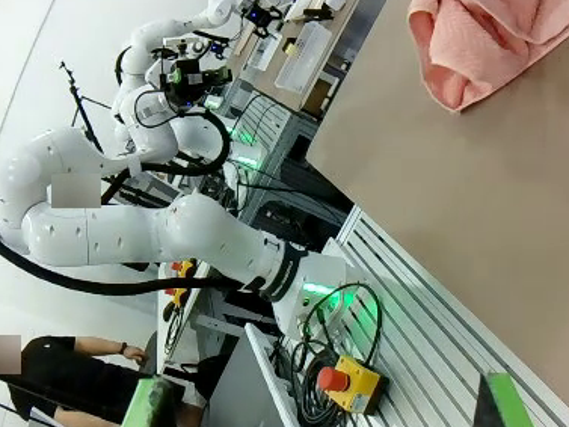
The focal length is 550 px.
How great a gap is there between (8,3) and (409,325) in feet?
14.536

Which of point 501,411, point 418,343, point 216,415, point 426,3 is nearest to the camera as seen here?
point 501,411

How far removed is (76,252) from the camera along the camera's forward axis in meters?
0.881

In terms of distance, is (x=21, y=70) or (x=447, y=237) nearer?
(x=447, y=237)

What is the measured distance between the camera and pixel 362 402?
843 mm

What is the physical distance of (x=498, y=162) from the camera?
60.7 centimetres

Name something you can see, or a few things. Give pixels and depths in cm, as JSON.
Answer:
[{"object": "towel", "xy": [500, 3], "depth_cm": 61.1}]

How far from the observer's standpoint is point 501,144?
24.12 inches

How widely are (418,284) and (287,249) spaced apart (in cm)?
29.6

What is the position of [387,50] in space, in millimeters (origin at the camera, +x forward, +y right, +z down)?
(1051, 203, -329)

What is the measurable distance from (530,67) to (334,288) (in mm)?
619

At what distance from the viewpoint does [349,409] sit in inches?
33.04

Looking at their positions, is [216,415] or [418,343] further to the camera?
[216,415]

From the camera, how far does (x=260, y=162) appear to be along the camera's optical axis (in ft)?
7.406

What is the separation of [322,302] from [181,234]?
319 millimetres

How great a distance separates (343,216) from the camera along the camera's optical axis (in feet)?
7.610

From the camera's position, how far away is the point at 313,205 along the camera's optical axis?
2274 millimetres

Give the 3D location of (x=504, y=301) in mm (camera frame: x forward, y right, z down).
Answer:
(511, 220, 86)
